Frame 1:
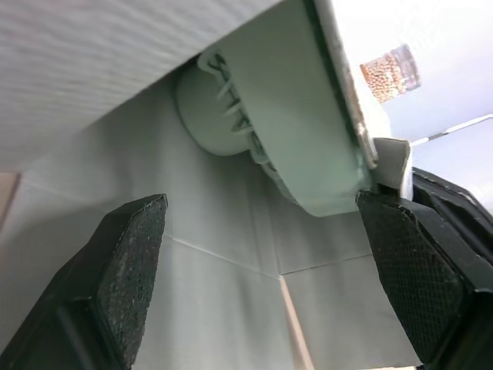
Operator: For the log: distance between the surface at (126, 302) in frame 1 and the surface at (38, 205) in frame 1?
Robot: 3.6 centimeters
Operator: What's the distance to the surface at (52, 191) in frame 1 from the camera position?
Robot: 8.3 centimeters
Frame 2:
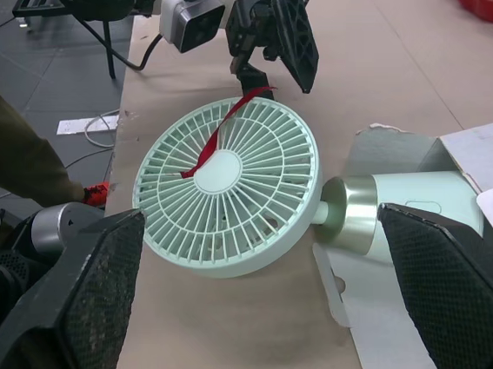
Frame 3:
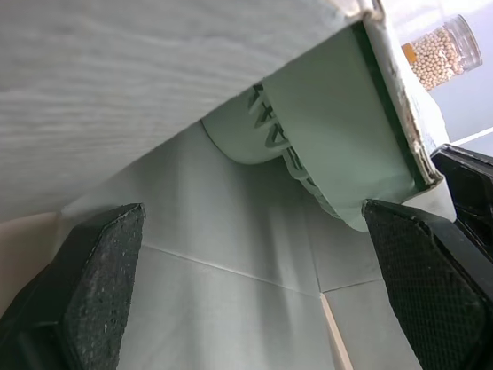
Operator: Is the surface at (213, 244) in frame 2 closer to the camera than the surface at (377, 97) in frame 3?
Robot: No
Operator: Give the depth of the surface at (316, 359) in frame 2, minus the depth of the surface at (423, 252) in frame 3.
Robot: 17.1 centimeters
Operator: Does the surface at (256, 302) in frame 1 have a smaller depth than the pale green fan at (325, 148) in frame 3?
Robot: No
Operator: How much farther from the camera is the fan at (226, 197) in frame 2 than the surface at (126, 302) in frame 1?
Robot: 16.7 centimeters
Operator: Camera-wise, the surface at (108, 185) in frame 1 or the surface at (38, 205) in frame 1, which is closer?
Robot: The surface at (38, 205) in frame 1
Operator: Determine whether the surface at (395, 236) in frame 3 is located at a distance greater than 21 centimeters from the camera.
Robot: No
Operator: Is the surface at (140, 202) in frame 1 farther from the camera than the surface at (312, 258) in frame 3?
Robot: No
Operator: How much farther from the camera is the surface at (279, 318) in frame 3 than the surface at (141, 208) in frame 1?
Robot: 7.8 centimeters
